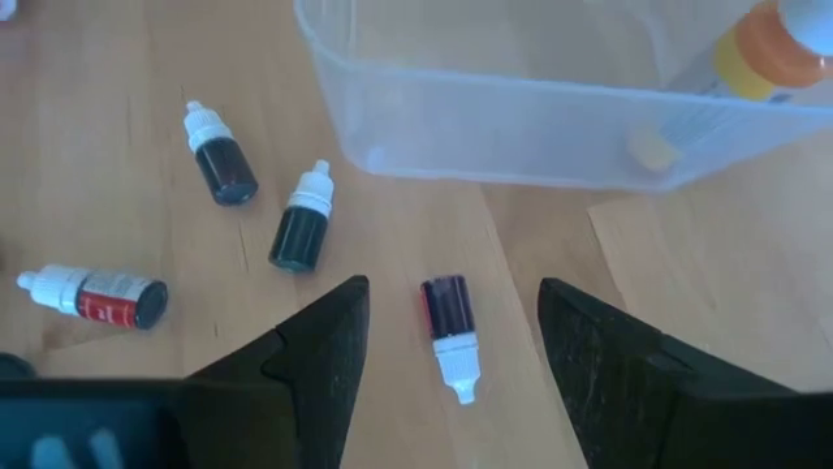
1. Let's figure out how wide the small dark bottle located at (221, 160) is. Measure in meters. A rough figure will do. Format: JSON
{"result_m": 0.02}
